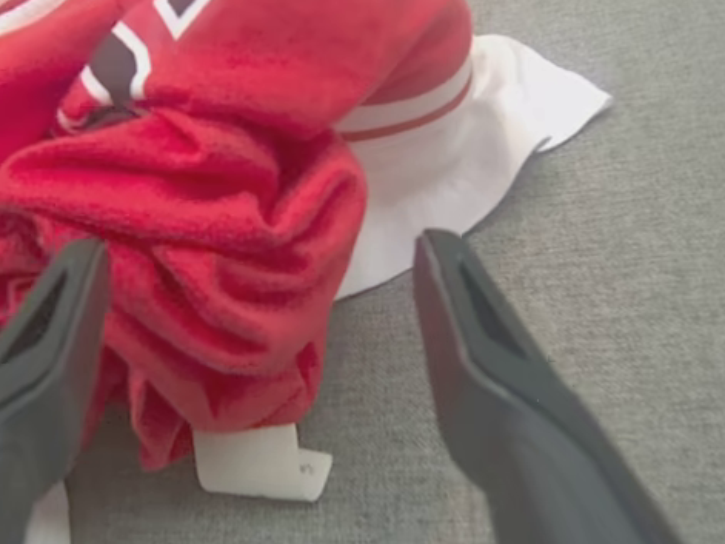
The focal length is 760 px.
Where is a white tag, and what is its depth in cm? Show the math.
Pixel: (260, 461)
Edges: (196, 463), (331, 463)
Span in pixels = 331 - 196 = 135 px
True span: about 3.0 cm
Depth = focal length * true span / span in pixels = 760 * 3.0 / 135 = 16.9 cm
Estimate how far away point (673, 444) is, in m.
0.142
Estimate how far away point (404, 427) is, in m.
0.165
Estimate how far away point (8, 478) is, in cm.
7.2
